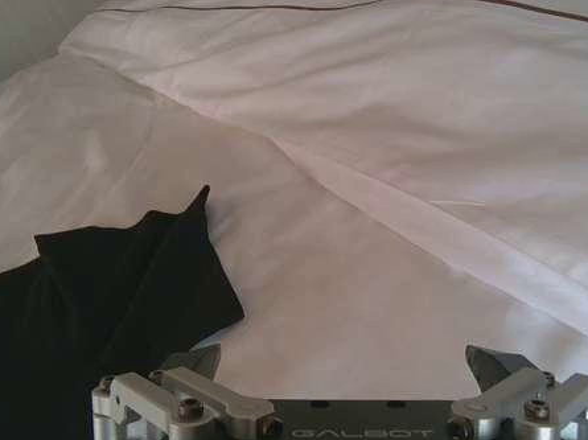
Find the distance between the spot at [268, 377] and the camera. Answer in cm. 31.0 centimeters
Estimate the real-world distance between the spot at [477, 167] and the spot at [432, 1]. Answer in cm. 20.8 centimeters
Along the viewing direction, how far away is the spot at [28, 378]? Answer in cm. 38.1 centimeters
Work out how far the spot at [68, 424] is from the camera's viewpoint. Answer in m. 0.331 meters
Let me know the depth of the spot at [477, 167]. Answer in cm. 31.6 centimeters
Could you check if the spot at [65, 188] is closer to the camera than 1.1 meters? Yes
